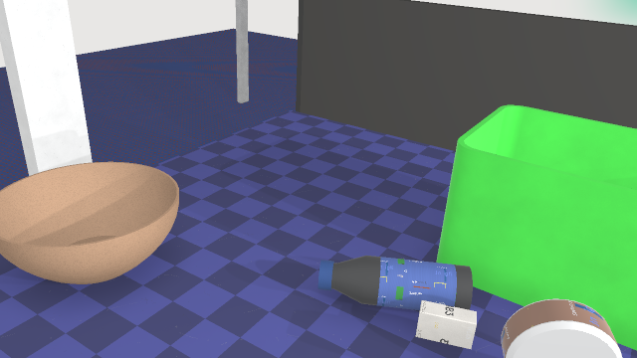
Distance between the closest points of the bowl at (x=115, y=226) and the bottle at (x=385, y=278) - 16.0 centimeters
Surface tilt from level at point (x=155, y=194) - 66 deg
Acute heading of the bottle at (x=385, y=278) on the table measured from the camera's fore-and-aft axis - 84 deg
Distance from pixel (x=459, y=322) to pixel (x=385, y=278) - 7.8 centimeters
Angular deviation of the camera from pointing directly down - 65 deg
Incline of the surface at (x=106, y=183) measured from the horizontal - 69 deg
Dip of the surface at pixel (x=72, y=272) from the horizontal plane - 61 deg
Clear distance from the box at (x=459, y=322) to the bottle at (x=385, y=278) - 0.6 centimeters
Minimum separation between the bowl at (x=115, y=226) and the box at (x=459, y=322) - 26.3 centimeters
